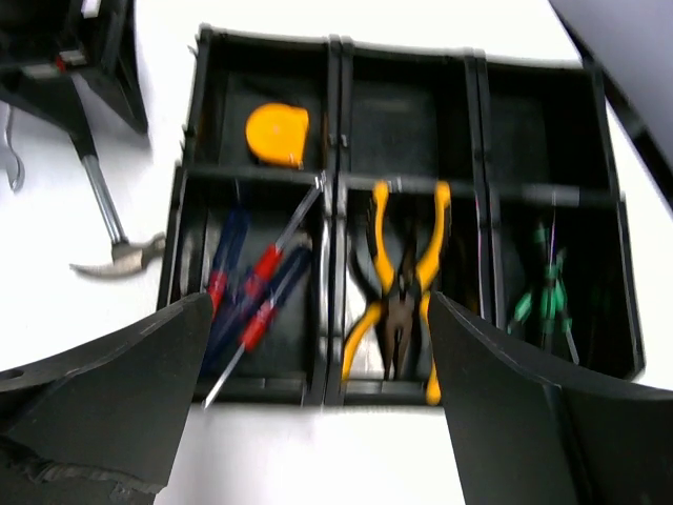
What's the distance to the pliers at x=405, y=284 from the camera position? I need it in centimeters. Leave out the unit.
33.4

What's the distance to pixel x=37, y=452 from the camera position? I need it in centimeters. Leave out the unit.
6.5

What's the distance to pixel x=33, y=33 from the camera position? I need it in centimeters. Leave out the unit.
27.4

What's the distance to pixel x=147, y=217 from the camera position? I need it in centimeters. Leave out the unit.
37.8

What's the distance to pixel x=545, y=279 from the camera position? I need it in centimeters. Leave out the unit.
36.2

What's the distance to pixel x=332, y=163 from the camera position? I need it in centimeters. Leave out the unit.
32.2

